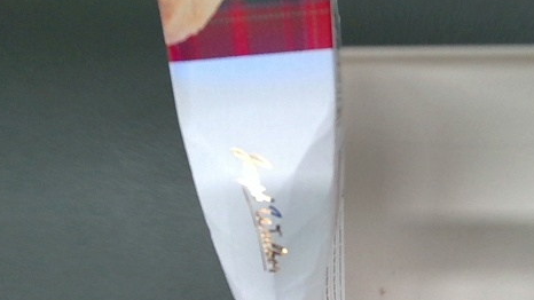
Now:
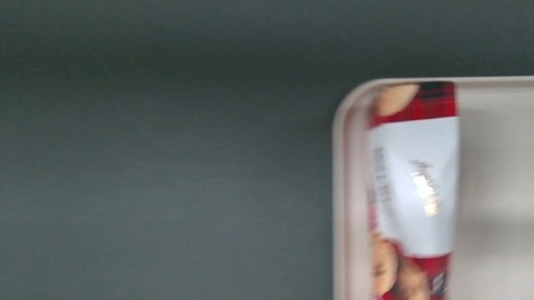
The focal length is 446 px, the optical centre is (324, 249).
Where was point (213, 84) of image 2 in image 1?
[99, 54]
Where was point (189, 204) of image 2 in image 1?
[70, 210]
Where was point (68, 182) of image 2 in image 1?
out of view
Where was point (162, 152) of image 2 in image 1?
[34, 143]
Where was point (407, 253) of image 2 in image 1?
moved
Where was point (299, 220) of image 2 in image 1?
hidden
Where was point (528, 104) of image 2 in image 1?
[505, 86]
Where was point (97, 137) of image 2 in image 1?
out of view
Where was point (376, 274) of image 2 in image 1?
out of view
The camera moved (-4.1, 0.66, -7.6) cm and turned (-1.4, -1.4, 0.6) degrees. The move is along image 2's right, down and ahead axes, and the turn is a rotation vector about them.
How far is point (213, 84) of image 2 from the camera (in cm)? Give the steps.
Same point in image 1: (99, 54)
Lens distortion: small
Without the rotation = (99, 54) rotated by (1.4, 1.4, -0.6) degrees = (108, 46)
Parallax in x = 108 − 213 = -105 px
Pixels from centre = 108 − 324 = -216 px
Depth = (focal length × move right − pixels from centre × move ahead) / parallax = (446 × (-4.1) − (-216) × (-7.6)) / (-105) = (-1828.6 − 1641.6) / (-105) = -3470.2 / (-105) = 33.0 cm
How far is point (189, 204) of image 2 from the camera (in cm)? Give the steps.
Same point in image 1: (70, 210)
Lens distortion: small
Without the rotation = (70, 210) rotated by (1.4, 1.4, -0.6) degrees = (83, 202)
Parallax in x = 83 − 189 = -106 px
Pixels from centre = 83 − 324 = -241 px
Depth = (focal length × move right − pixels from centre × move ahead) / parallax = (446 × (-4.1) − (-241) × (-7.6)) / (-106) = (-1828.6 − 1831.6) / (-106) = -3660.2 / (-106) = 34.5 cm
